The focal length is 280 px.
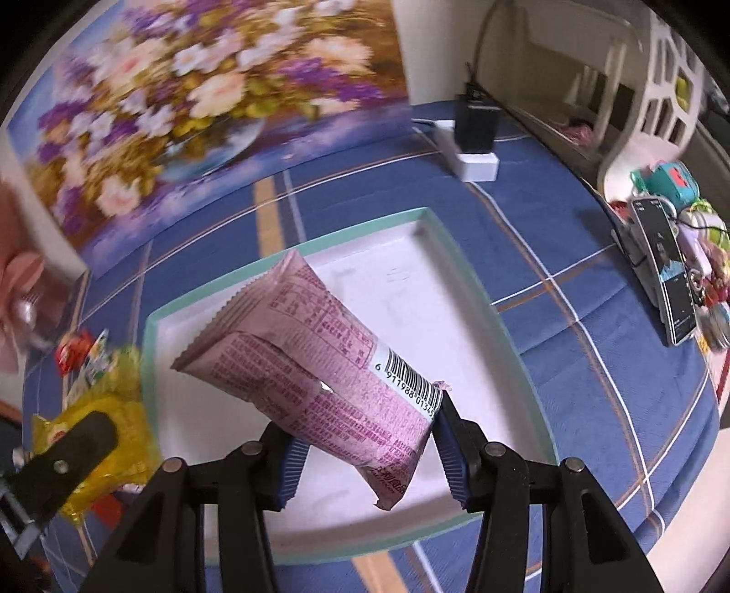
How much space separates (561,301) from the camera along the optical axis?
20.7cm

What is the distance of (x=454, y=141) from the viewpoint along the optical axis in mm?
278

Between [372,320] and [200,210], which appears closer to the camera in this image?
[372,320]

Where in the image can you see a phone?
[666,269]

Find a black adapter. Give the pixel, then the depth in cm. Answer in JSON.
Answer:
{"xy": [475, 137], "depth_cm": 24.2}

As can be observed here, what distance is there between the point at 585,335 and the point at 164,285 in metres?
0.45

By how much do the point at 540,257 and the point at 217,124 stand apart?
1.324 feet

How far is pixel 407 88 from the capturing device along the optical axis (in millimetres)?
284

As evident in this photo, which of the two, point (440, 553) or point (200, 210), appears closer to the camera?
point (440, 553)

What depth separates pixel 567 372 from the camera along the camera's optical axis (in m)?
0.18

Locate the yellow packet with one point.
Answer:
[134,442]

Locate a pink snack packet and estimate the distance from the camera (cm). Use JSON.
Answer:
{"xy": [320, 379], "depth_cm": 8.1}

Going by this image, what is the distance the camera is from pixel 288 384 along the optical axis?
79 mm

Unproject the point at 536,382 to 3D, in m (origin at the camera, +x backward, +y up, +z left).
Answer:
(-0.182, -0.047, -0.127)

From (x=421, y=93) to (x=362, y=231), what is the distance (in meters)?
0.38

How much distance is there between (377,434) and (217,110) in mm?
384

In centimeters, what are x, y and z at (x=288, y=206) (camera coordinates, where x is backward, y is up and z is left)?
(-29.7, 13.2, 9.4)

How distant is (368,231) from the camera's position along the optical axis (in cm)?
23.3

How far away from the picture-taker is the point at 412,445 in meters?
0.10

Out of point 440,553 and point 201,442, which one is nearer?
point 440,553

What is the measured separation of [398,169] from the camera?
0.30 metres
